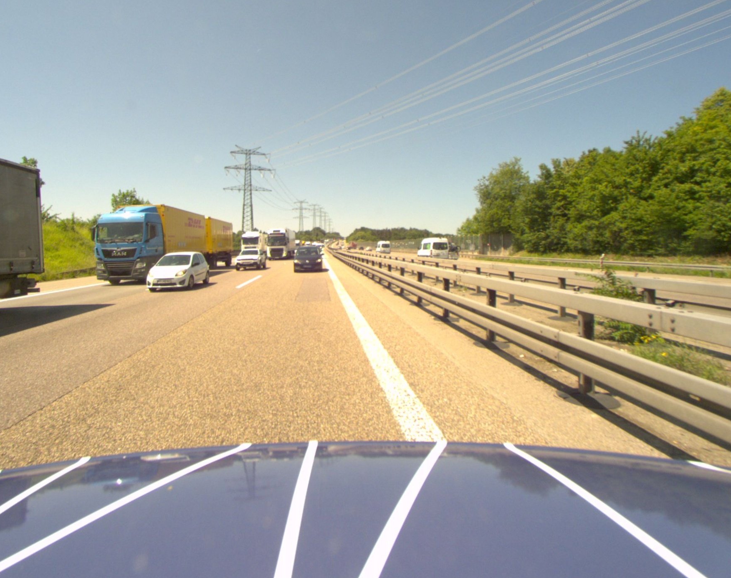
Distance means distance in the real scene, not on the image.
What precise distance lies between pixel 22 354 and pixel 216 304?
17.3 ft

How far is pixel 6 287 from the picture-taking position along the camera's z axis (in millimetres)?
8375

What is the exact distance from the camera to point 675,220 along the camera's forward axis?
3398 centimetres

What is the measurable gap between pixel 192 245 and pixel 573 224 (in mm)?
39396

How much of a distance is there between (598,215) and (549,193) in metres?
8.13

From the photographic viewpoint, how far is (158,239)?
1736 centimetres

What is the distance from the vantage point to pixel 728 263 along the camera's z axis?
3059 centimetres

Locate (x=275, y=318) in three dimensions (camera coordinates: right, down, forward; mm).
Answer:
(-2166, 672, 8758)

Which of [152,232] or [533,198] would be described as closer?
[152,232]

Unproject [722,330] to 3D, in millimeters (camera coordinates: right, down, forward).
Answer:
(4434, 468, 5597)

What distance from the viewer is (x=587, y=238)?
4235 cm

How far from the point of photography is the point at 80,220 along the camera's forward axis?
39.4 meters

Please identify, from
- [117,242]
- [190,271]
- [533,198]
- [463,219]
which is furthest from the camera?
[463,219]

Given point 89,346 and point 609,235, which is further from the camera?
point 609,235

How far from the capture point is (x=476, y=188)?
2376 inches

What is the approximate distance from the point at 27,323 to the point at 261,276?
1330 centimetres

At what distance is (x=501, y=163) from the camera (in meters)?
57.8

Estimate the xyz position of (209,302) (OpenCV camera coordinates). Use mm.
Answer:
(-4962, 413, 11413)

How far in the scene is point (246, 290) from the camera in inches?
576

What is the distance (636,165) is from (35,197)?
149 feet

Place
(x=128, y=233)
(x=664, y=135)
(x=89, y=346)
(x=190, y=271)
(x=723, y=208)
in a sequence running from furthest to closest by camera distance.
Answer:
1. (x=664, y=135)
2. (x=723, y=208)
3. (x=128, y=233)
4. (x=190, y=271)
5. (x=89, y=346)

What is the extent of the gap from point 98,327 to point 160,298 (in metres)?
4.82

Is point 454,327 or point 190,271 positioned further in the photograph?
point 190,271
